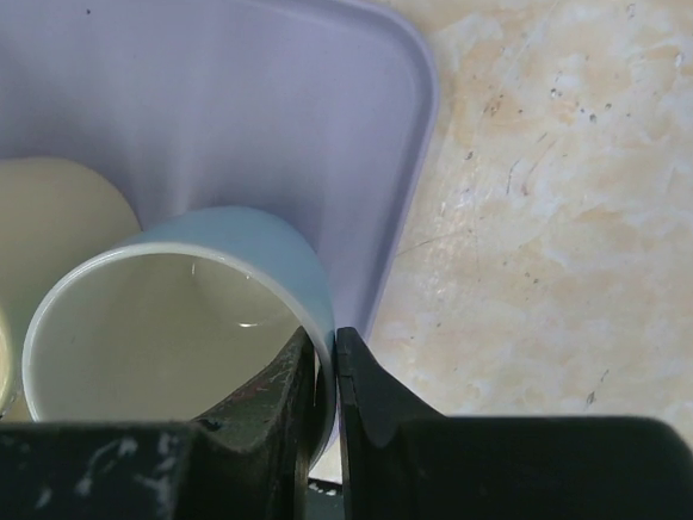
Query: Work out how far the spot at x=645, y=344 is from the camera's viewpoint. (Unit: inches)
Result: Around 9.2 in
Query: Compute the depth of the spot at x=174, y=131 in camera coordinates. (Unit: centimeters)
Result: Around 20.0 cm
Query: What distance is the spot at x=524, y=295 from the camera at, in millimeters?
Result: Around 226 mm
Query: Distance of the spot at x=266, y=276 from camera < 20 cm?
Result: Yes
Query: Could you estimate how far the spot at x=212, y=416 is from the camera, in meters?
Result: Around 0.078 m
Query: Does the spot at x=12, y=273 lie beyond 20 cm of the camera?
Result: No
